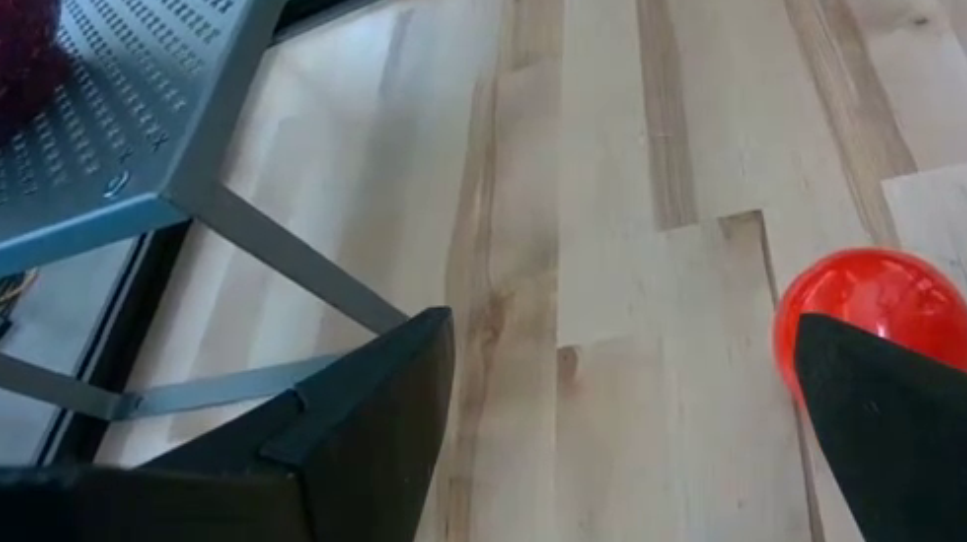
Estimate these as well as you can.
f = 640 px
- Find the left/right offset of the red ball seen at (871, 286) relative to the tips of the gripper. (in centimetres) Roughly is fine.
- The left/right displacement of the red ball seen at (871, 286) relative to the tool tip is 7 centimetres right.
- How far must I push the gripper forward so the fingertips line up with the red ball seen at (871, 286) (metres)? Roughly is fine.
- Along the gripper's pointing direction, the red ball seen at (871, 286) lies ahead of the fingertips by 0.06 metres.
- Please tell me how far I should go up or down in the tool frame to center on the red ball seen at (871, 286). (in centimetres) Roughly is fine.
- For the arm to point straight at the red ball seen at (871, 286), its up/down shift in the gripper's frame is 2 centimetres down.
